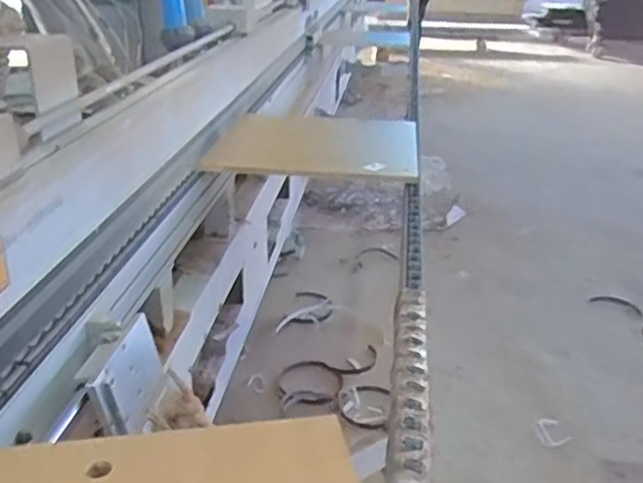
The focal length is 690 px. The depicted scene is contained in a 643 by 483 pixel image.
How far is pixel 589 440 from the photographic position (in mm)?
2294

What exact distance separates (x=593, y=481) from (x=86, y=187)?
1.777m

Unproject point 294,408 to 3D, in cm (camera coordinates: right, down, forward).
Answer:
(-9.0, 55.9, 229.8)

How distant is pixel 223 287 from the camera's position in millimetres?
2229

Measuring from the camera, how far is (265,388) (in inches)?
92.59

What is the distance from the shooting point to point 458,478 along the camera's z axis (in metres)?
2.029

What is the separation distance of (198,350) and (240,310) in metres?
0.418

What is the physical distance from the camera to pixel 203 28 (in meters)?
2.117

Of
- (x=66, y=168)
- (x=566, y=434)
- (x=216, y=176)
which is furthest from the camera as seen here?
(x=566, y=434)

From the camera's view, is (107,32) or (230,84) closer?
(107,32)

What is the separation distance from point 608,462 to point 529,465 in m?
0.271

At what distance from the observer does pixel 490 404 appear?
242.0 cm

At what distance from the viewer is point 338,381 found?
8.233ft

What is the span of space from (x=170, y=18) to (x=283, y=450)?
1.652m

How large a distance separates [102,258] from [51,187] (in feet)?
0.714

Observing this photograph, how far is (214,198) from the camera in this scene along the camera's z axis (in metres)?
1.939

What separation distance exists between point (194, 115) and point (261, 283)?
113.1 cm

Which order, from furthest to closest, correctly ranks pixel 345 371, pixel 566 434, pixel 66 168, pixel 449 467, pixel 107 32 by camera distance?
pixel 345 371
pixel 566 434
pixel 449 467
pixel 107 32
pixel 66 168

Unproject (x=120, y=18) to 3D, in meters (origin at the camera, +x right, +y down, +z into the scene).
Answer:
(-0.486, -0.540, 1.656)

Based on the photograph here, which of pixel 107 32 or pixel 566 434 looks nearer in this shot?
pixel 107 32

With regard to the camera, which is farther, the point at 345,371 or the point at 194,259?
the point at 345,371

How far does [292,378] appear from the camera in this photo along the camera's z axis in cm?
245.4

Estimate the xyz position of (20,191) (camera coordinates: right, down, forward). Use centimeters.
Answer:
(-41.4, -6.9, 94.5)
